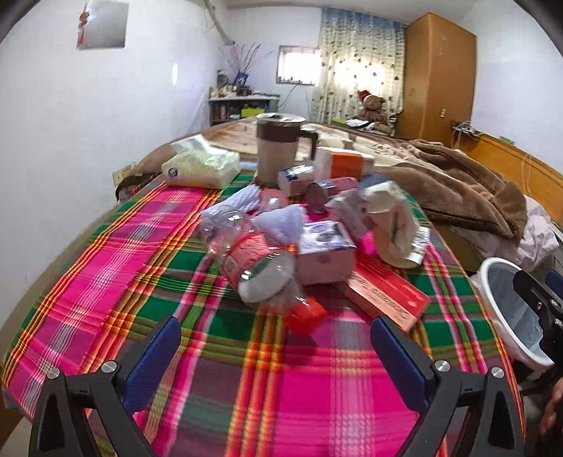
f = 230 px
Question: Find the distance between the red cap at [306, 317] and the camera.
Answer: 6.1 inches

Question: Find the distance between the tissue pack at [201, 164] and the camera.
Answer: 15.4 inches

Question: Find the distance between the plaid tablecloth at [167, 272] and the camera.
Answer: 8.9 inches

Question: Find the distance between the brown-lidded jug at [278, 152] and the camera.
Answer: 15.9 inches

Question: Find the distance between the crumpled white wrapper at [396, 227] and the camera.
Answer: 9.7 inches

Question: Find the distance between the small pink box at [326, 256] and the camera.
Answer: 7.8 inches

